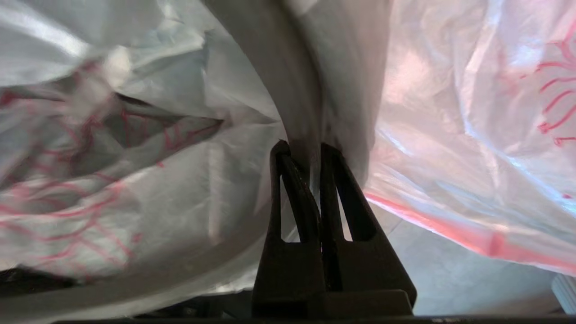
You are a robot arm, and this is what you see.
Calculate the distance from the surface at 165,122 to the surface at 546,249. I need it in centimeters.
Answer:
Approximately 32.4 cm
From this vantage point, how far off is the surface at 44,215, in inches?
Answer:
Approximately 7.8 in
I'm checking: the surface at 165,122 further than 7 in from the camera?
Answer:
Yes
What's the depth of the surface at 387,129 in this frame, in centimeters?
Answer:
Approximately 28.7 cm
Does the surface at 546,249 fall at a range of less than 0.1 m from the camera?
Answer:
No
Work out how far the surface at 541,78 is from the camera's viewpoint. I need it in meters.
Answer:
Approximately 0.206 m
